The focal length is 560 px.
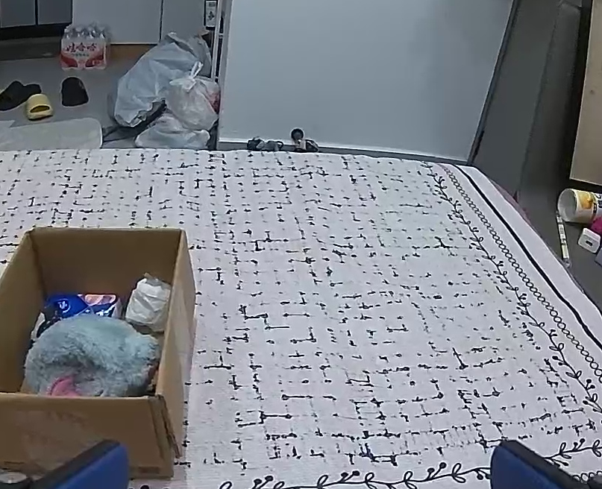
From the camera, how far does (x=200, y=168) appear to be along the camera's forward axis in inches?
32.49

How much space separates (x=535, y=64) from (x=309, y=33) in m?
0.71

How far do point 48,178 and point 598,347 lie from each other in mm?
773

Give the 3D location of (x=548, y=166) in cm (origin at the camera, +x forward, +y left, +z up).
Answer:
(95.8, -45.7, 15.5)

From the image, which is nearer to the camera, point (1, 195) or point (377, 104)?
point (1, 195)

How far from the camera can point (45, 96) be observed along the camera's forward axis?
2236mm

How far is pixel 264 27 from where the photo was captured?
165.9 cm

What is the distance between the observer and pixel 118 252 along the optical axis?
491mm

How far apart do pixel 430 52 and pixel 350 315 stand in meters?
1.44

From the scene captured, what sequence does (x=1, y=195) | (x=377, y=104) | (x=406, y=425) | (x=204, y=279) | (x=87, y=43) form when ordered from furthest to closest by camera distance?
1. (x=87, y=43)
2. (x=377, y=104)
3. (x=1, y=195)
4. (x=204, y=279)
5. (x=406, y=425)

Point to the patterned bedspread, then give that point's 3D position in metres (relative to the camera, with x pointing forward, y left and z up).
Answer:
(356, 293), at (0.621, -0.063, -0.054)

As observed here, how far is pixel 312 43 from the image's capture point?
1707 millimetres

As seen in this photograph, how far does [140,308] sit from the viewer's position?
48.6cm

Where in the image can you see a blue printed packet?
(84, 305)

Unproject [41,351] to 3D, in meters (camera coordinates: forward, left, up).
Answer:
(0.361, 0.186, -0.072)

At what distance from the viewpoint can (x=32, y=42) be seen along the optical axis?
2969 mm

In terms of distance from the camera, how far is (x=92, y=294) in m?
0.51

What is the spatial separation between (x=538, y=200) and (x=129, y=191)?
71.3 centimetres

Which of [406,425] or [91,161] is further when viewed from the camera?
[91,161]
